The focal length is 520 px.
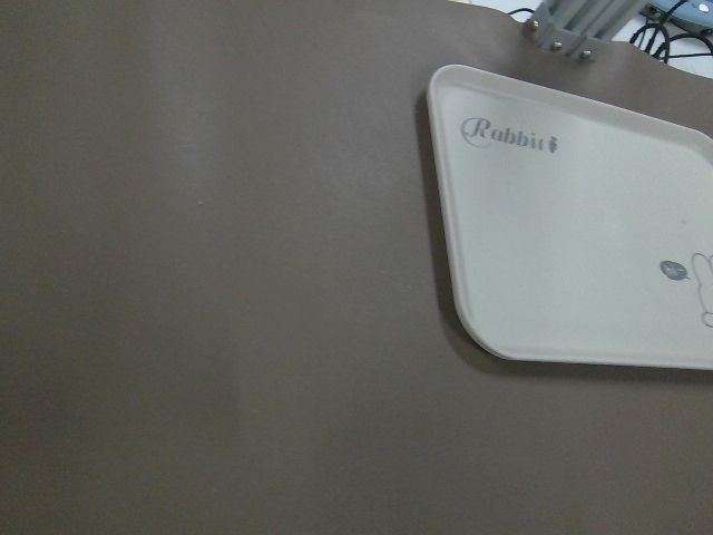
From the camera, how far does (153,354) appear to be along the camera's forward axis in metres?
0.242

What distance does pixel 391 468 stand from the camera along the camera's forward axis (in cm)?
26.1

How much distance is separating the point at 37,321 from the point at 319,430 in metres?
0.138

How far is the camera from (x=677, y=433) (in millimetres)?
336

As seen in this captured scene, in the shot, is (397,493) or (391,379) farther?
(391,379)

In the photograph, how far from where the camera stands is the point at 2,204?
0.801 ft

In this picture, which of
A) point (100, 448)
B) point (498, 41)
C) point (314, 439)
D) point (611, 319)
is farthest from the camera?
point (498, 41)

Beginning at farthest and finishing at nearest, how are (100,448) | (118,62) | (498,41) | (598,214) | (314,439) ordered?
(498,41) → (598,214) → (118,62) → (314,439) → (100,448)

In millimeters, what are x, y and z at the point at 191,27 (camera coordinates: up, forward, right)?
(153, 325, -104)

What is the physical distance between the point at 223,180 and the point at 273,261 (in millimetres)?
55

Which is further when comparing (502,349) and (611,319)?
(611,319)

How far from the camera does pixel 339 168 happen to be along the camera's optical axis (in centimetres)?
32.3

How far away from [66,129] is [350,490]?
0.234 m

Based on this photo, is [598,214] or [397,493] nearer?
[397,493]

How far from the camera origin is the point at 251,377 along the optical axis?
0.254 m

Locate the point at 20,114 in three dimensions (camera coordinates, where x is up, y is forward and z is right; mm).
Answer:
(80, 264, -172)

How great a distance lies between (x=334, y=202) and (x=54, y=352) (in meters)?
0.166

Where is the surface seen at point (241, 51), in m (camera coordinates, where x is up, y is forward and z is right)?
(0.140, 0.332, -0.074)

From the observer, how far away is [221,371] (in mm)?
250

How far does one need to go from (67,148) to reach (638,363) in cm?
36.0

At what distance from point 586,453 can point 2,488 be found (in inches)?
11.60

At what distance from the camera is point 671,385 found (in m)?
0.351

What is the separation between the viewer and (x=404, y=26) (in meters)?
0.399
